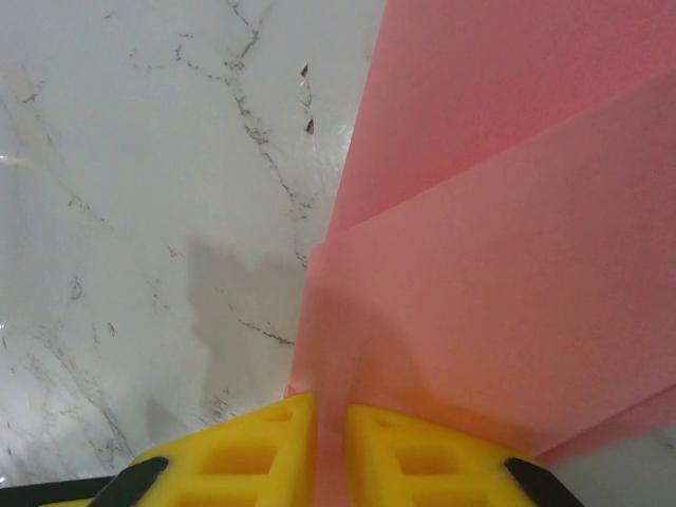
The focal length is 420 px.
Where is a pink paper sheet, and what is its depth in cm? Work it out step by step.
Location: (499, 308)
Opposite edges: (467, 171), (535, 453)
Span in pixels = √((535 − 467)² + (453 − 171)²) = 290 px
Actual span ≈ 4.7 cm
Depth = focal length × actual span ÷ span in pixels = 420 × 4.7 ÷ 290 = 6.8 cm
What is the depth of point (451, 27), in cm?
6.2
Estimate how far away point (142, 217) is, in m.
0.122
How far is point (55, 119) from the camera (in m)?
0.140
